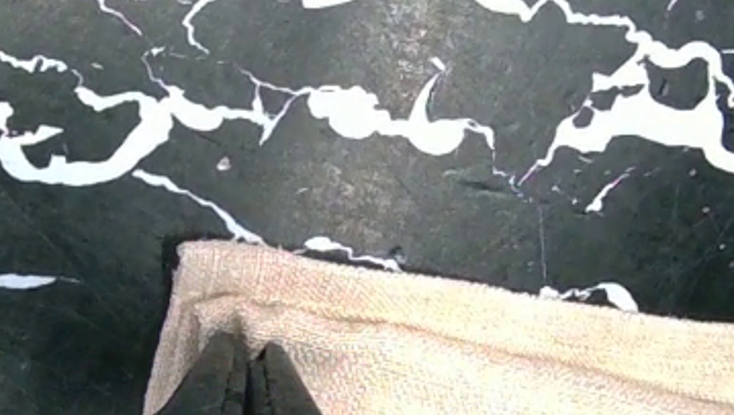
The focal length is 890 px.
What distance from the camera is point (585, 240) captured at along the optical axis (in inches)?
6.67

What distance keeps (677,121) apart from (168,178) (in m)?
0.095

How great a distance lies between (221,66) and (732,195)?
0.102 meters

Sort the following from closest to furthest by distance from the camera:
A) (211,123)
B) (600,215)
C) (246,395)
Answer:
1. (246,395)
2. (211,123)
3. (600,215)

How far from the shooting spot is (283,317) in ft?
0.493

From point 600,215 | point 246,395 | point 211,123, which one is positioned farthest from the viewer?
point 600,215

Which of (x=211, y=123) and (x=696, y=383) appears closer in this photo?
(x=211, y=123)

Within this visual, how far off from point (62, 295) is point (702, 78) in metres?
0.122

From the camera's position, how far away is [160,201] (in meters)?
0.142

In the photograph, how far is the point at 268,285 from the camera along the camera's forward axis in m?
0.149

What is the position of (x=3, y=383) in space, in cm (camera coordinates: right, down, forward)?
(-6.0, 2.9, 13.8)

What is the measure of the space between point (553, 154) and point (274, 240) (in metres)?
0.053

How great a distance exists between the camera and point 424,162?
6.16 inches

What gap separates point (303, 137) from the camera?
149 millimetres

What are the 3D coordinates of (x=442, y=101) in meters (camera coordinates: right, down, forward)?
(0.012, -0.018, 0.156)

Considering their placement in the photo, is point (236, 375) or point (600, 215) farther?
point (600, 215)

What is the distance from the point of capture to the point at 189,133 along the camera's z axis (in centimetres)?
14.2

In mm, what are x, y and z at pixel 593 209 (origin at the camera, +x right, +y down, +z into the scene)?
(41, 1, 169)

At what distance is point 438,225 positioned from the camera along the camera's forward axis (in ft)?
0.523

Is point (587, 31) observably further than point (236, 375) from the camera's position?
Yes

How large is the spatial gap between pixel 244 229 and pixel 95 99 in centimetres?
3.3

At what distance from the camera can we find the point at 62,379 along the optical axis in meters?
0.141

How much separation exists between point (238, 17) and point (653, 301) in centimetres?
9.6
